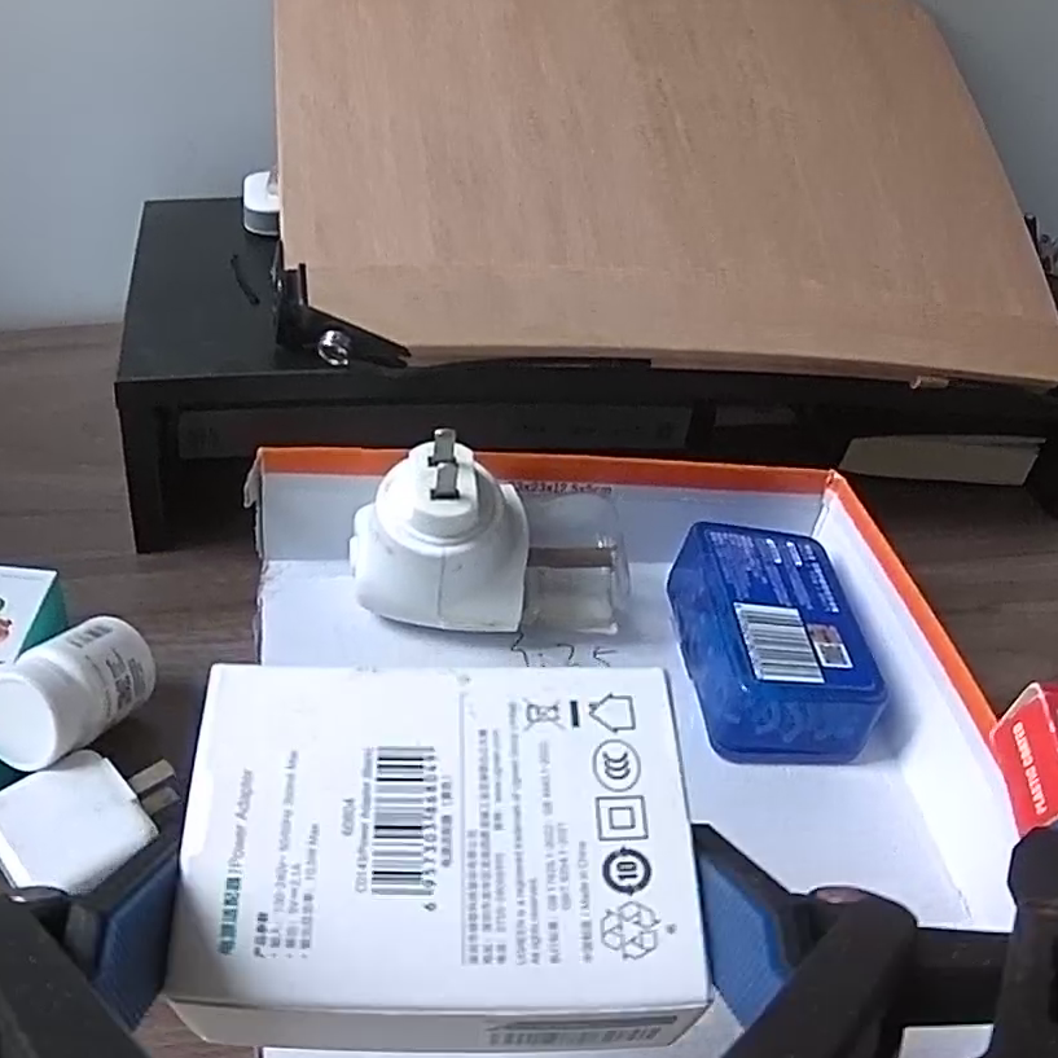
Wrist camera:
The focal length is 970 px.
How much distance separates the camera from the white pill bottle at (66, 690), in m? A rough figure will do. 0.25 m
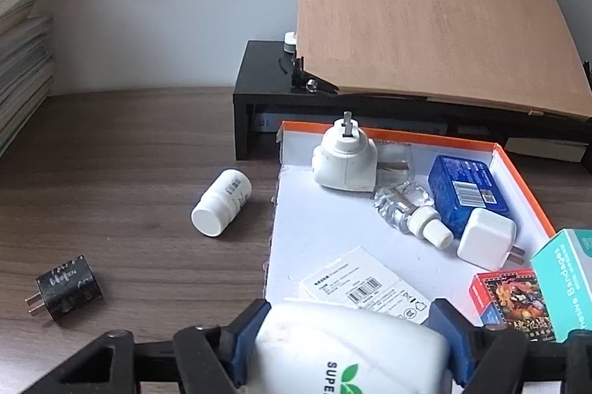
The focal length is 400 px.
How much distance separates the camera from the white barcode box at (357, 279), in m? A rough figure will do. 0.26 m
